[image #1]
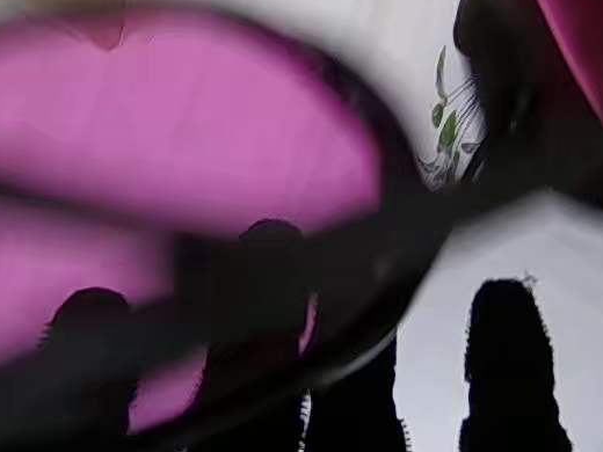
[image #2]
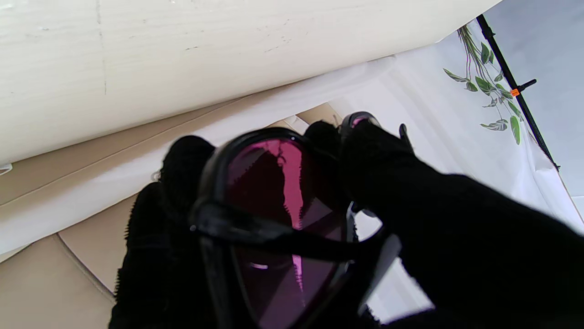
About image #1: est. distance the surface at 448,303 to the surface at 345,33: 71 cm
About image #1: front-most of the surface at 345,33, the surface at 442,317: the surface at 345,33
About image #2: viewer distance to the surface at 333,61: 52 cm
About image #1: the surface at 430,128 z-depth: 91 cm
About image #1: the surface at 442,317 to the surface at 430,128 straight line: 46 cm
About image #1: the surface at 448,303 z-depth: 122 cm
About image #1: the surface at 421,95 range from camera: 85 cm
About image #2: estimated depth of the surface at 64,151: 34 cm
